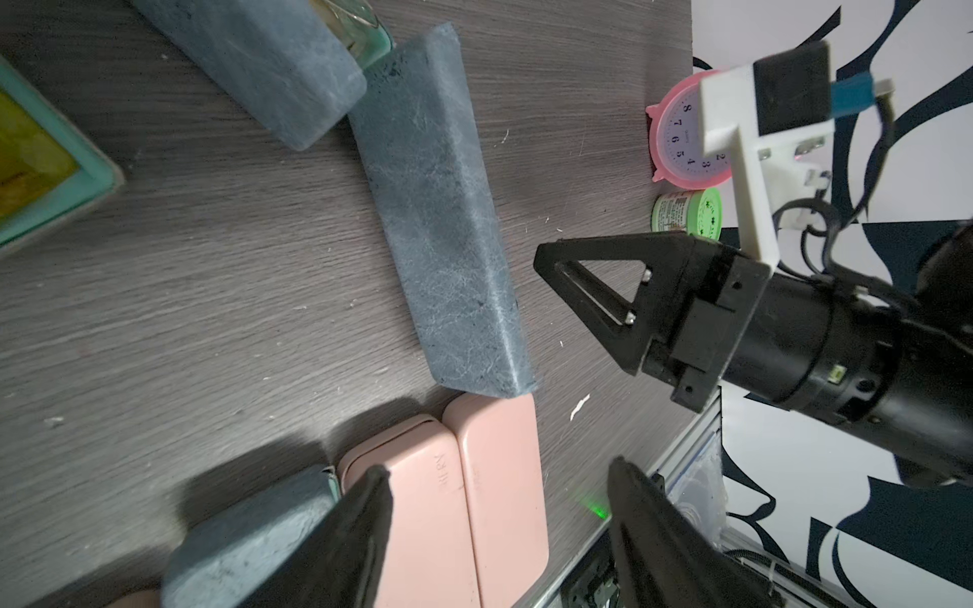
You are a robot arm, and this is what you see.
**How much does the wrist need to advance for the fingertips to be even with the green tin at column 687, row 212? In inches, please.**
12.0 inches

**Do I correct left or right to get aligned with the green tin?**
Right

